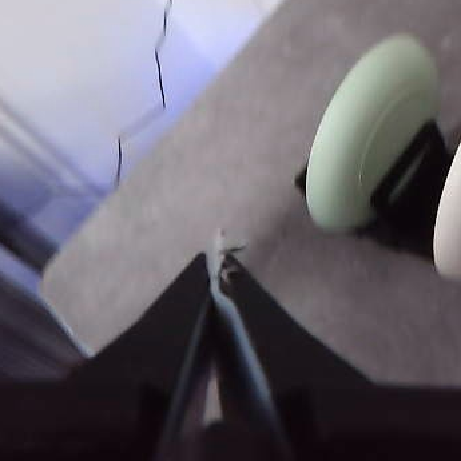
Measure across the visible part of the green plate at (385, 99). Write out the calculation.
Physical span ≈ 18.3 cm
Opposite edges: (313, 219), (421, 46)
Span in the image = √((421 - 313)² + (219 - 46)²) = 204 px
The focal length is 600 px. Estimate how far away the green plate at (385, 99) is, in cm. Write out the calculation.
Depth = focal length × physical span / span in the image = 600 × 18.3 / 204 = 53.8 cm
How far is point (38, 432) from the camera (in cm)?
5.3
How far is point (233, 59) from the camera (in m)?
1.092
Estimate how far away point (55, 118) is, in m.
1.570
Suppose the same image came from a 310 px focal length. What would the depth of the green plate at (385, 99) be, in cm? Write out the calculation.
Depth = focal length × physical span / span in the image = 310 × 18.3 / 204 = 27.8 cm
